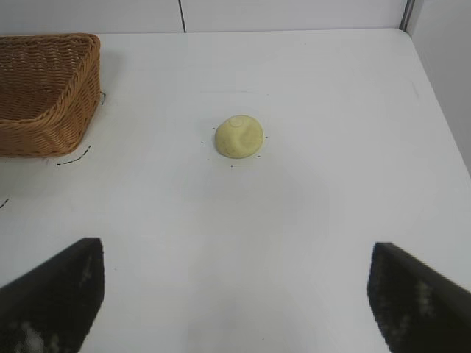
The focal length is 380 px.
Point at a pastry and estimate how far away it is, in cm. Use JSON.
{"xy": [240, 136], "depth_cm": 48.1}
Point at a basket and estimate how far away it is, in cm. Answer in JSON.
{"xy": [66, 110], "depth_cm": 46.2}
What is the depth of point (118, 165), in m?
0.491
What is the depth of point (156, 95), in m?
0.605
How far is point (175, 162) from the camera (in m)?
0.494
